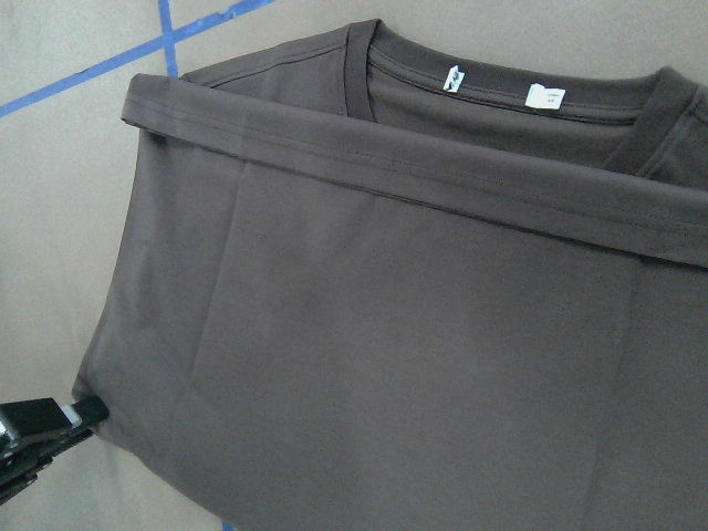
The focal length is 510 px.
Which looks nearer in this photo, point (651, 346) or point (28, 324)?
point (651, 346)

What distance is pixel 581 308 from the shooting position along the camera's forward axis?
0.283 meters

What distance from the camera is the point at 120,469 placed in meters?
0.414

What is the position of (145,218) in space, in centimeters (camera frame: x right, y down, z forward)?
(-16.5, -3.6, 40.1)

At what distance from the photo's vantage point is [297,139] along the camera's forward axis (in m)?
0.348

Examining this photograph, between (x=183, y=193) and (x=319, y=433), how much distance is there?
203mm

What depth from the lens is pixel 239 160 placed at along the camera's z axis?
368 millimetres

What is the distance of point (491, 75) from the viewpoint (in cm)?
30.1

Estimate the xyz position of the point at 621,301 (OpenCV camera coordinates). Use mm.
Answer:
(143, 20, 276)

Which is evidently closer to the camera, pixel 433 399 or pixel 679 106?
pixel 679 106

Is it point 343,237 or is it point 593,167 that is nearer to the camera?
point 593,167

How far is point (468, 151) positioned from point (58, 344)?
0.377 meters

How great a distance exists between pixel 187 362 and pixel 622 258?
11.86 inches

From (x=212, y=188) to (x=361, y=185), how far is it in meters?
0.118

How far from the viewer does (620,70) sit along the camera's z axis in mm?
275

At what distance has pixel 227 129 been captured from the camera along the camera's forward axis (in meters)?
0.371

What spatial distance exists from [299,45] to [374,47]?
55 millimetres

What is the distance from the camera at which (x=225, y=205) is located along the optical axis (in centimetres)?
37.3

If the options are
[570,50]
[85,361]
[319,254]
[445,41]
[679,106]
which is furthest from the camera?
[85,361]

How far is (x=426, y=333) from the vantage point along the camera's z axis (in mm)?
316

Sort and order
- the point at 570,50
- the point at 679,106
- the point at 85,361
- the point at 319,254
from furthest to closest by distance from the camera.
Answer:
the point at 85,361 → the point at 319,254 → the point at 570,50 → the point at 679,106

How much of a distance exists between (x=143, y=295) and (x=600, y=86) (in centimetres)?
34.6

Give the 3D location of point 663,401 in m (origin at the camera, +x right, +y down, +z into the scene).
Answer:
(0.162, 0.072, 0.268)
